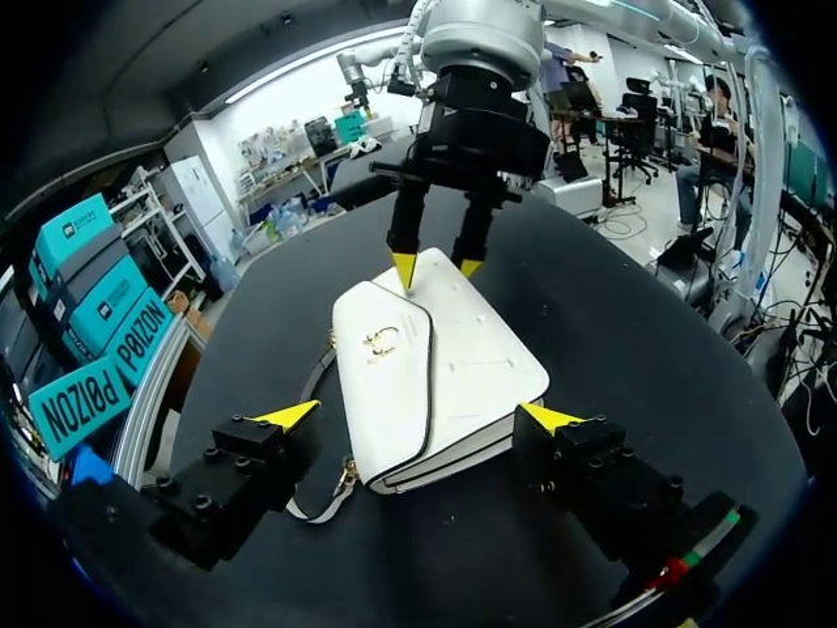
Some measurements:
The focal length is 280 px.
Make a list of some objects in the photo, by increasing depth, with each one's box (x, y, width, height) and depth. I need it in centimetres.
1. white leather handbag: [289, 249, 260, 274]; 16.8 cm
2. black desk: [561, 111, 82, 97]; 142.0 cm
3. water bottle: [211, 256, 28, 37]; 289.7 cm
4. water bottle: [275, 209, 27, 30]; 341.4 cm
5. water bottle: [284, 196, 25, 30]; 363.1 cm

